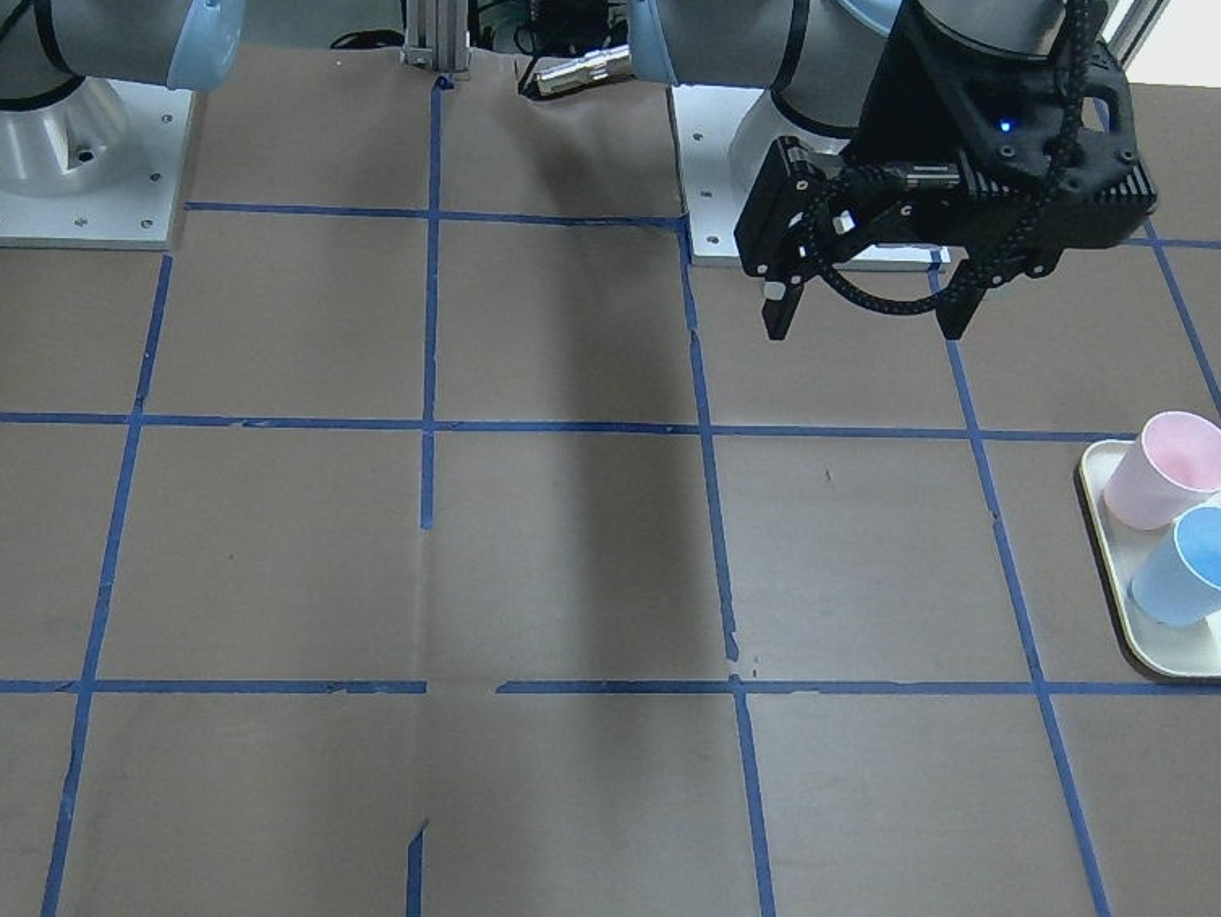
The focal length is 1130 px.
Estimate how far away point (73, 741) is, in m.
0.819
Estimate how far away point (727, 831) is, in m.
0.807
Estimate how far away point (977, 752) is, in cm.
84.8
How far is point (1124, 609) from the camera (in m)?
0.906
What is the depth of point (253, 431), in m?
0.959
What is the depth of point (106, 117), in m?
1.054
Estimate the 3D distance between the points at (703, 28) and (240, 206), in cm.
46.0
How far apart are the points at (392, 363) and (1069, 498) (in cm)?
59.4
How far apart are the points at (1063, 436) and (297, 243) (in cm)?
71.7
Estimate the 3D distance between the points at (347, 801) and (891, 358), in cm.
62.5
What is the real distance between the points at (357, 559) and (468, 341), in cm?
23.9
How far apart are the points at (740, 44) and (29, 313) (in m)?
0.662
